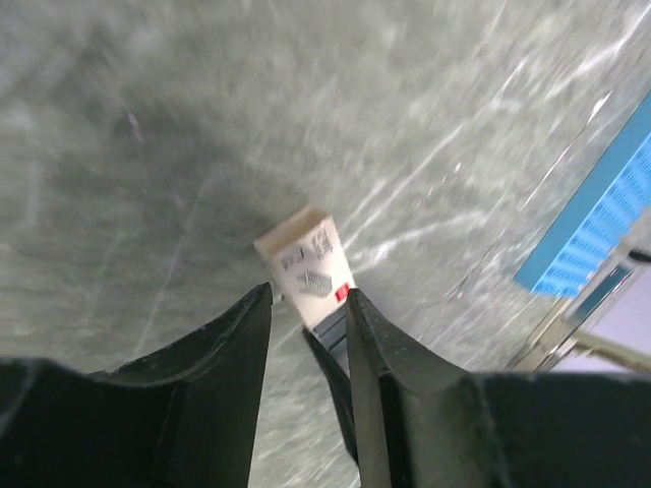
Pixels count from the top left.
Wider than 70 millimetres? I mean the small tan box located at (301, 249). No.
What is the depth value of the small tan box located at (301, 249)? 16.7 centimetres.
